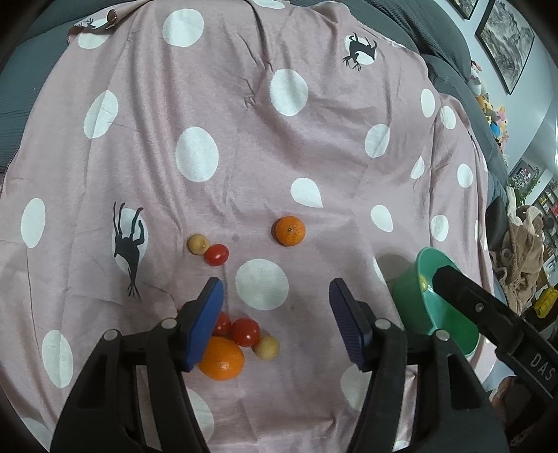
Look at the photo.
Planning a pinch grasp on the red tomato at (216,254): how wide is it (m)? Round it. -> 0.03 meters.
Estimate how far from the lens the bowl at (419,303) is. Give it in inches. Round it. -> 9 inches.
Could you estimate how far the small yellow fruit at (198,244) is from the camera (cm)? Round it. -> 24 centimeters.
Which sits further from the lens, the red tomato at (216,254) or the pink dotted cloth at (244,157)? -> The pink dotted cloth.
